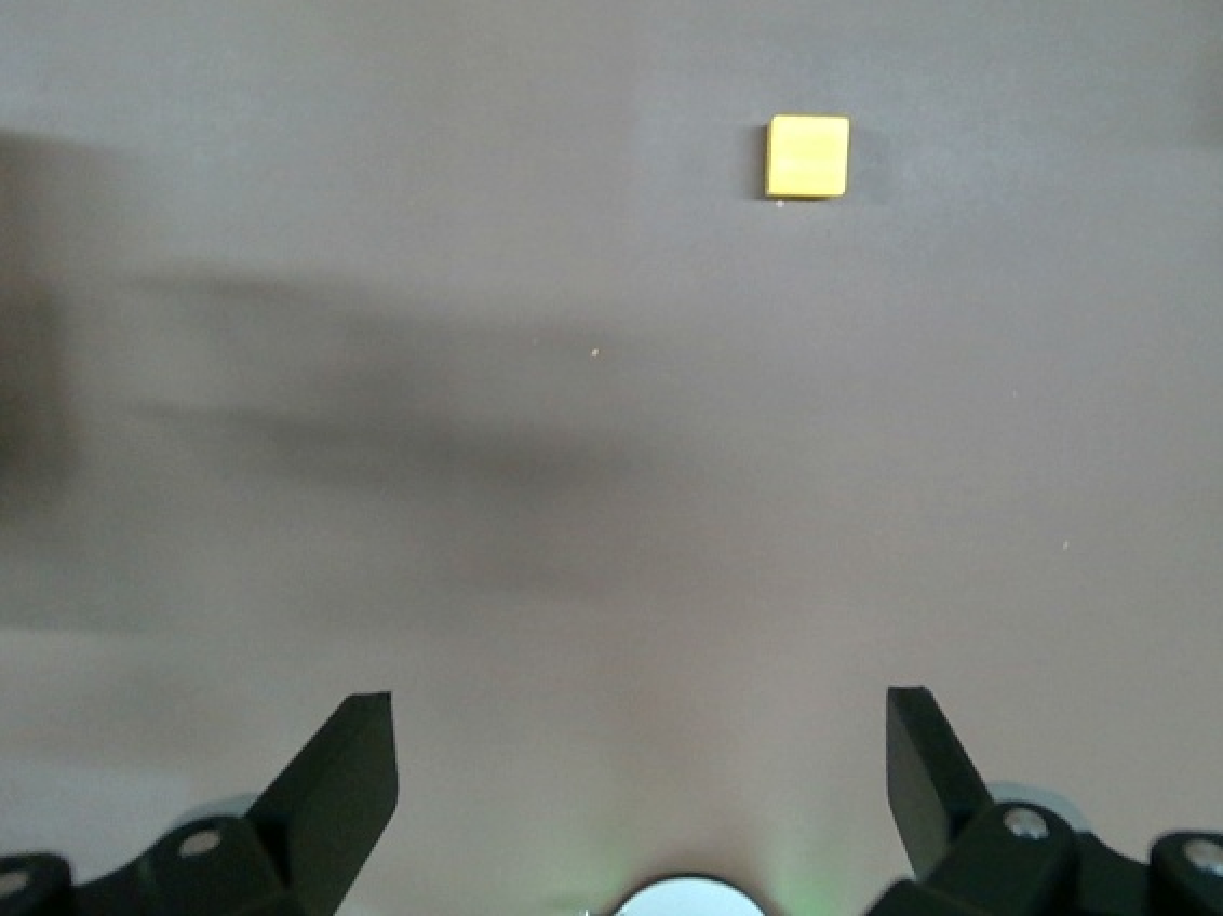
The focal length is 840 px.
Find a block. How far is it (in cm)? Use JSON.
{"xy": [804, 156], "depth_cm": 54.3}
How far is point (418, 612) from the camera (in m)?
0.671
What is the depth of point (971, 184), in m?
0.587
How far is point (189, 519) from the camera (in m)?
0.659
